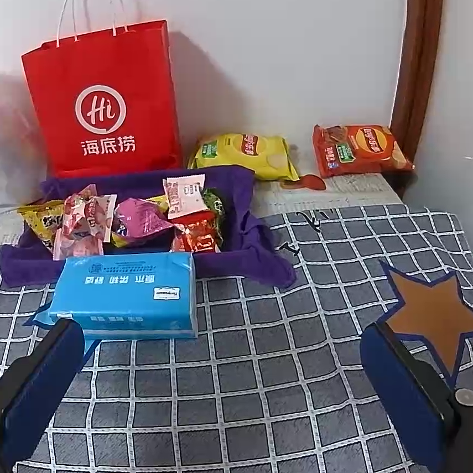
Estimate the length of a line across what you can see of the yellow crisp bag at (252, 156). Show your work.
True span ≈ 16.4 cm
Endpoints: (196, 151), (289, 160)
Span in pixels = √((289 − 196)² + (160 − 151)²) = 93 px
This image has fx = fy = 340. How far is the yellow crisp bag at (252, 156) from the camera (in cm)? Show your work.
Distance = focal length × true span ÷ span in pixels = 340 × 16.4 ÷ 93 = 60.0 cm
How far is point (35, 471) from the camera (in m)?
0.228
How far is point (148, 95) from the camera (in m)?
0.477
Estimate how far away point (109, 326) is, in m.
0.332
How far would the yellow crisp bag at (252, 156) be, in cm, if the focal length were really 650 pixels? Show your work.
Distance = focal length × true span ÷ span in pixels = 650 × 16.4 ÷ 93 = 114.6 cm
